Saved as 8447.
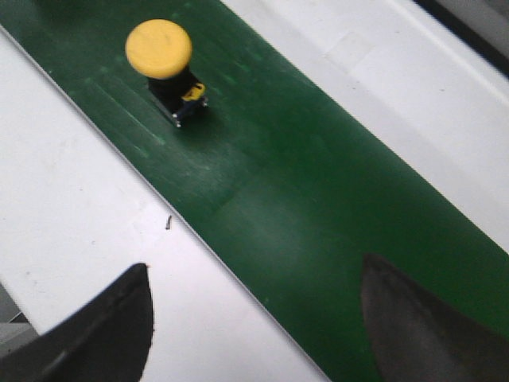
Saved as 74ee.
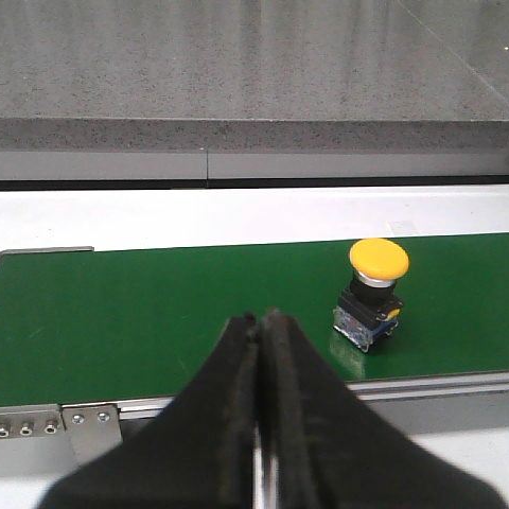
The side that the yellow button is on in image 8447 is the left.
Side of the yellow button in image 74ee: right.
